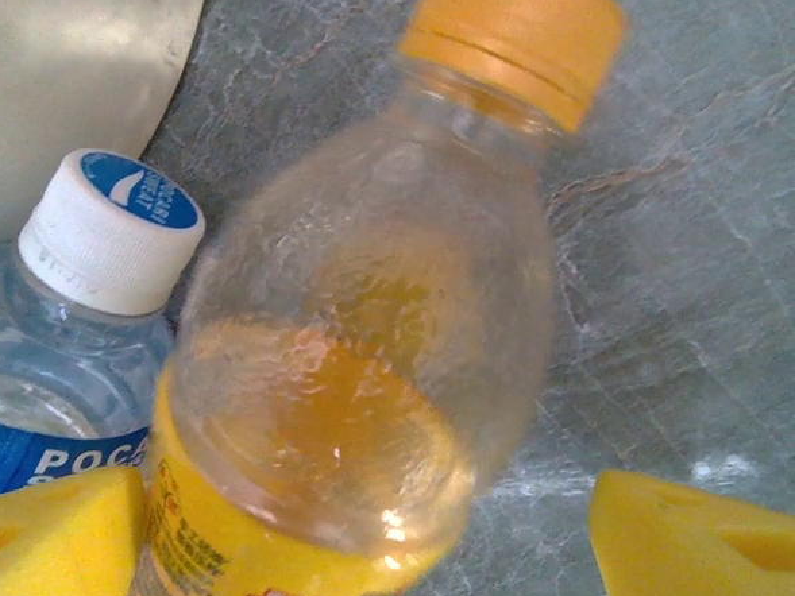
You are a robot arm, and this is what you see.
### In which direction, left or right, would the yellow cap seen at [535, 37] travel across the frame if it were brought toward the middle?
left

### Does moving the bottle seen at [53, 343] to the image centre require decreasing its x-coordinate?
no

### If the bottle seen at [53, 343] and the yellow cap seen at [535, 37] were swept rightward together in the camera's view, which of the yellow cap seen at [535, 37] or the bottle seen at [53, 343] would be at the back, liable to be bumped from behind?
the bottle

